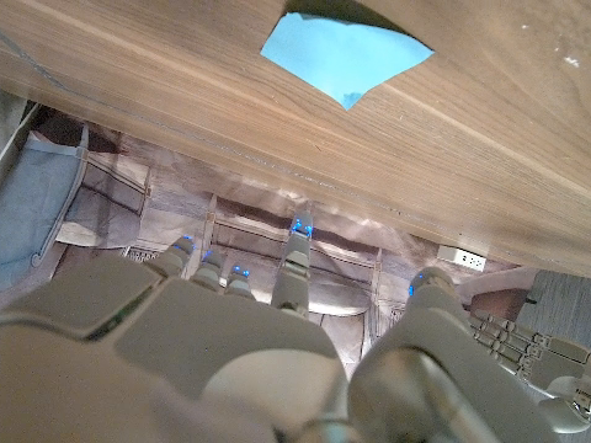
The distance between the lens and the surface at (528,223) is 0.424 m.
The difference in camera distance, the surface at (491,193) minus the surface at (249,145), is -0.098 m.
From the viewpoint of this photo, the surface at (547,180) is 0.269 m away.
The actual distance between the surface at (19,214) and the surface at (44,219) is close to 0.046 m.
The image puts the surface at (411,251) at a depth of 0.998 m.
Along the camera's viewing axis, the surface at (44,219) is 0.595 m out.
